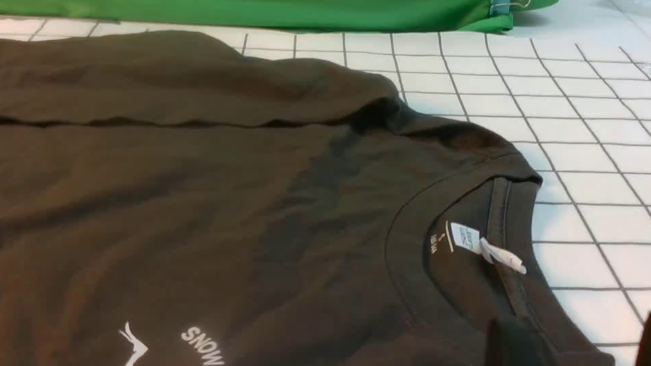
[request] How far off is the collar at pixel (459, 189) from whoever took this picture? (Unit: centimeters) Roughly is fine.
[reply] about 40 cm
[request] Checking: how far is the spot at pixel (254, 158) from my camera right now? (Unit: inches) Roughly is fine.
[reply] about 17 in
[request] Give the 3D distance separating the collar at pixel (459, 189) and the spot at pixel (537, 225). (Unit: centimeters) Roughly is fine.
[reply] about 5 cm
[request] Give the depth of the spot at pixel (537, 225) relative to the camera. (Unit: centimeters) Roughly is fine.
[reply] about 39 cm
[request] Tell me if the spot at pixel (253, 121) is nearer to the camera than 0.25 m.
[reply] no
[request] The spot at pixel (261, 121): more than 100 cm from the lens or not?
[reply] no
